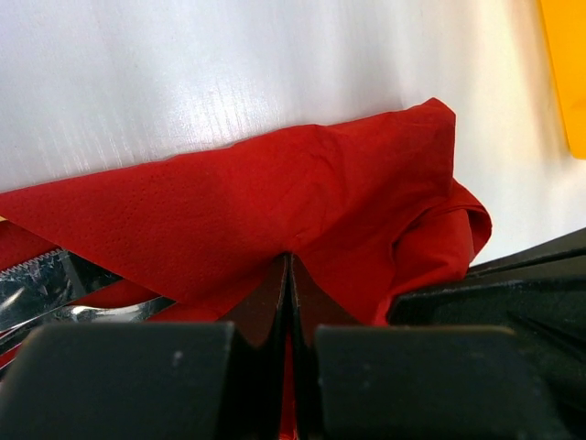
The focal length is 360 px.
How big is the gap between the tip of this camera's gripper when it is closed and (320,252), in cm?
1.6

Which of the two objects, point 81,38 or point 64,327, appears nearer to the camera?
point 64,327

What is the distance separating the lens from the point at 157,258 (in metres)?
0.115

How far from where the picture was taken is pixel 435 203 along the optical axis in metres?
0.164

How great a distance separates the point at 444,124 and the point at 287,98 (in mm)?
68

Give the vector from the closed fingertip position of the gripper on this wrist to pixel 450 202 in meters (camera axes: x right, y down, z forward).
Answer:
(0.075, -0.027, 0.013)

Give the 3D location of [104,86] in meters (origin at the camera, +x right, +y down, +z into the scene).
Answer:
(-0.058, -0.042, 0.110)

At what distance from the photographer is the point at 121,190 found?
10.8cm

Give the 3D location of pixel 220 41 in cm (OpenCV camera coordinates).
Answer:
(-2.6, -6.3, 12.5)

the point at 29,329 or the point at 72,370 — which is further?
the point at 29,329

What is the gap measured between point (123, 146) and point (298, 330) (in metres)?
0.083

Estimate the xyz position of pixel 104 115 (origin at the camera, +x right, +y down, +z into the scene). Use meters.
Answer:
(-0.059, -0.033, 0.111)

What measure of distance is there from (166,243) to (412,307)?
0.083 metres

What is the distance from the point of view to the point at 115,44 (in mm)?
110

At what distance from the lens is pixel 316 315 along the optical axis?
87mm

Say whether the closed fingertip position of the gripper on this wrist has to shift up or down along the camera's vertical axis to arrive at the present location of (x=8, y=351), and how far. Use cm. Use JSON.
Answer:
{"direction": "down", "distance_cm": 1.9}

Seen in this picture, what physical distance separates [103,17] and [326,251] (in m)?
0.112

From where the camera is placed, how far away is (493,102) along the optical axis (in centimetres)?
20.6

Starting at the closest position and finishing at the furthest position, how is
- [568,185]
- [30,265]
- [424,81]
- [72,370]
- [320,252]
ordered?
[72,370] < [30,265] < [320,252] < [424,81] < [568,185]

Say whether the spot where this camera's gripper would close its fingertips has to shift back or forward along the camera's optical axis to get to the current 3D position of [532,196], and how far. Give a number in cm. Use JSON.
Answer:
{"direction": "forward", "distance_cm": 9.4}

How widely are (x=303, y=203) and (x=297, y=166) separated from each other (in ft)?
0.047

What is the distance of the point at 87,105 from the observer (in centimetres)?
10.9

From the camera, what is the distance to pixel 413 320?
0.385ft

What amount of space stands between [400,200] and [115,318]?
4.76 inches

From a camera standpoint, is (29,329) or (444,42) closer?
(29,329)

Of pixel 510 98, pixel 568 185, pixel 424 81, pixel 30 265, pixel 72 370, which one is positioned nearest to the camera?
pixel 72 370

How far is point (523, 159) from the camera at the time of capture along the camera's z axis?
23.0 centimetres
